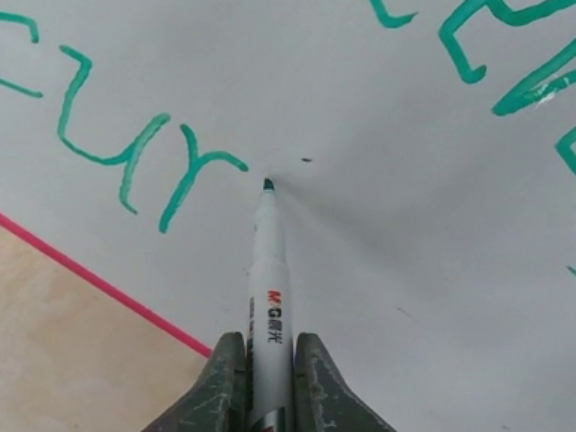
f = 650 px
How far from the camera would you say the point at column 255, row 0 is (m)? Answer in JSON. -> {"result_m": 0.154}
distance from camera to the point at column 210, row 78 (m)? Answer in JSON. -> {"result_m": 0.173}
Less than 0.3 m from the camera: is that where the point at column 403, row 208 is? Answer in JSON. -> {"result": true}
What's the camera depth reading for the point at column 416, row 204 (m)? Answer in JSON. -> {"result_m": 0.176}
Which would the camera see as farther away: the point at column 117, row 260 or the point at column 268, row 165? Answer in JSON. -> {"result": "point at column 117, row 260"}
